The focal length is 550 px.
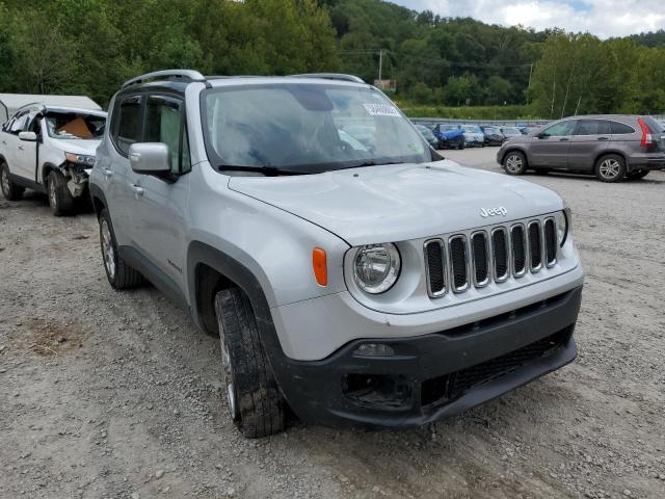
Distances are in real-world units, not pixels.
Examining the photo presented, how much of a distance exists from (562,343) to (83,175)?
25.6 ft

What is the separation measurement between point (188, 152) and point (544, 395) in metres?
2.64

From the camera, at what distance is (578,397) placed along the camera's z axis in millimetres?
3359

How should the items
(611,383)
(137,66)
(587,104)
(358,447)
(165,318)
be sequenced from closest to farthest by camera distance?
(358,447)
(611,383)
(165,318)
(137,66)
(587,104)

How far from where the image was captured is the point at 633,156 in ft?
44.2

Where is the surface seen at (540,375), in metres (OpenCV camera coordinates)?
(1.07, 0.65, 2.84)

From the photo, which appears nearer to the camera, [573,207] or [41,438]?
[41,438]

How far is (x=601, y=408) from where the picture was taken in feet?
10.7

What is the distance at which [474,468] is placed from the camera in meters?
2.71

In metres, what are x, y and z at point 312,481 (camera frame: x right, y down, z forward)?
(-0.10, 1.12, 2.65)

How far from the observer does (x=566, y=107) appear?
7231cm

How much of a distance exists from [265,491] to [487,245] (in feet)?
5.11

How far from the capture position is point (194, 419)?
10.5ft

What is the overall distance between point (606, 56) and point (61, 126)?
75.7 m

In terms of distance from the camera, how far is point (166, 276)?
378 cm

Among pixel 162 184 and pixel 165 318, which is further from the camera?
pixel 165 318

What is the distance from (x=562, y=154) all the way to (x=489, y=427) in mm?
13127

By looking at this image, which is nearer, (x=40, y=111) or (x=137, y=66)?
(x=40, y=111)

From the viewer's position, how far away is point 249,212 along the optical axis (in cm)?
269

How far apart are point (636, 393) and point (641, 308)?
1.74m

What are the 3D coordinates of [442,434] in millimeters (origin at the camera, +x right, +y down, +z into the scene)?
(596, 1003, 2994)

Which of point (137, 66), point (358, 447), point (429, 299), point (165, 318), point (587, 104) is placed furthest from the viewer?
point (587, 104)

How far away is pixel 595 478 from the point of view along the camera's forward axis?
104 inches
